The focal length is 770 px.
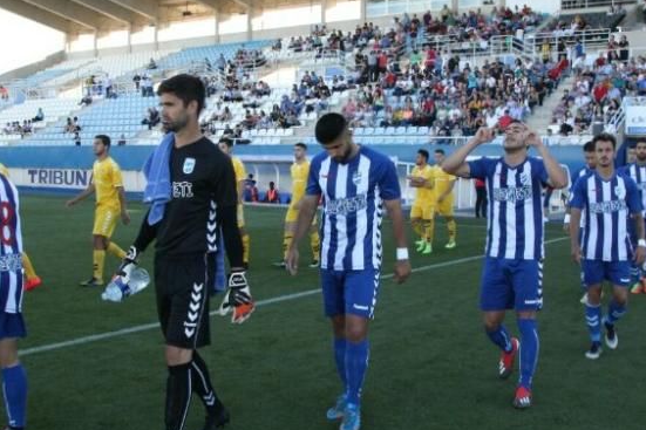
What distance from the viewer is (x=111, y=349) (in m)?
6.98

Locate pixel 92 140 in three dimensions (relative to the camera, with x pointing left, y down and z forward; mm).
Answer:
(10495, -3422, 34898)

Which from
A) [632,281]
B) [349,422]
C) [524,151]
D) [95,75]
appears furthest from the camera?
[95,75]

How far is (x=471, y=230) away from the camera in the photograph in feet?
59.4

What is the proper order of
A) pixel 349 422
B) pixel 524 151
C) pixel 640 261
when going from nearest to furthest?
pixel 349 422 < pixel 524 151 < pixel 640 261

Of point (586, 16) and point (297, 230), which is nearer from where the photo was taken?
point (297, 230)

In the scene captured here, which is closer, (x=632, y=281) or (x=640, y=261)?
(x=640, y=261)

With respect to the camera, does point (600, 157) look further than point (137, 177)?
No

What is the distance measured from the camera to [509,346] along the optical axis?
6120 millimetres

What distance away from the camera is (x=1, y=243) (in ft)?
14.0

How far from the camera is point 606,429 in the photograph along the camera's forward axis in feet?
16.3

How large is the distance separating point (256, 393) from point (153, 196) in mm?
2064

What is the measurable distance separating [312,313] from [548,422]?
12.7 feet

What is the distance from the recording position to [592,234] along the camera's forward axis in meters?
6.82

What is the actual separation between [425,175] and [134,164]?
19026mm

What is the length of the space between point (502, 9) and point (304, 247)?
22.8 meters

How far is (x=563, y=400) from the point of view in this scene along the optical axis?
560 cm

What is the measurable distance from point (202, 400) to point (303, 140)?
23.2 m

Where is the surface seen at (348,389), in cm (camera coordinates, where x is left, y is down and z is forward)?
(-16, 110, 494)

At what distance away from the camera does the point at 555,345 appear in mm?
7264

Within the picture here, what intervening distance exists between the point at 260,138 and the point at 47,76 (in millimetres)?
26758

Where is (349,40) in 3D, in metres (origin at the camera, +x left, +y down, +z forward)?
(-1.28, -8.33, 36.36)

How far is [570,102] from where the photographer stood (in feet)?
78.2
